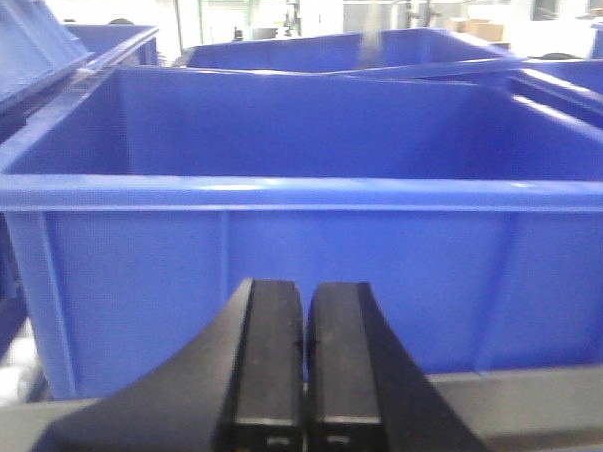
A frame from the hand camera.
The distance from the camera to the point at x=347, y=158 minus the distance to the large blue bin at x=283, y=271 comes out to 321 mm.
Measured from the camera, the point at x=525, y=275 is 360 mm away.
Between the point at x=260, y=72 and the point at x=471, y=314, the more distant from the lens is the point at x=260, y=72.
